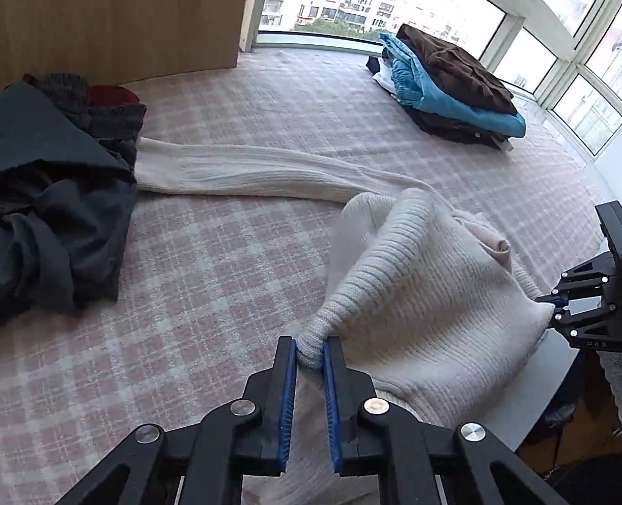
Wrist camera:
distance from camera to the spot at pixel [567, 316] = 21.8 cm
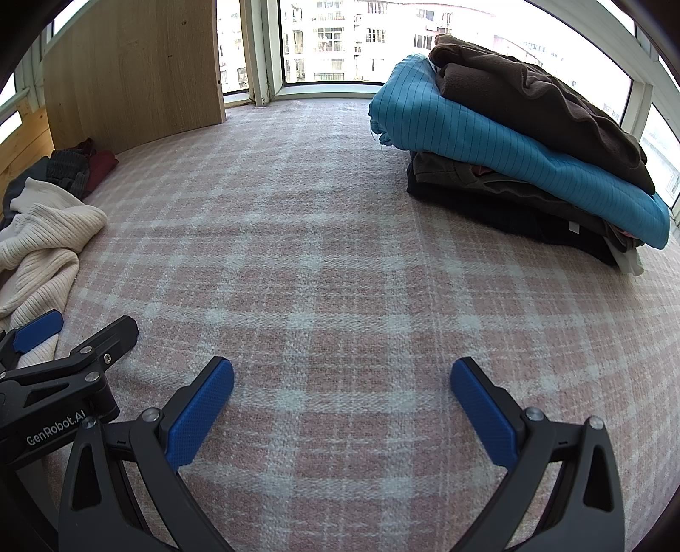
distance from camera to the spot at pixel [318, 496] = 8.4 cm
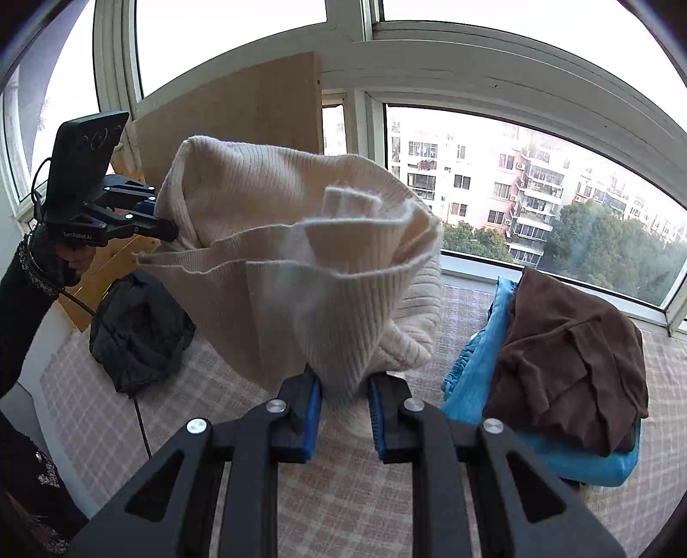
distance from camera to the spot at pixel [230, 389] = 34.1 cm
